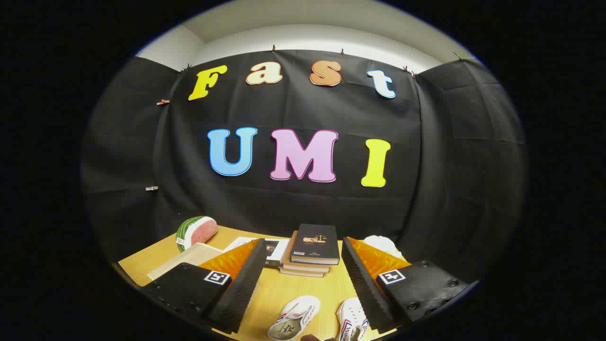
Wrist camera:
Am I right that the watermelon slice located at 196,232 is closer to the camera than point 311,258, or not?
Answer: no
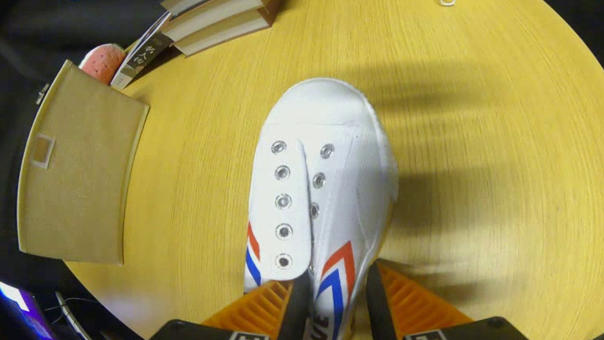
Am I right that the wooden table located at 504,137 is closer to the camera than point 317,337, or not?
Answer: no
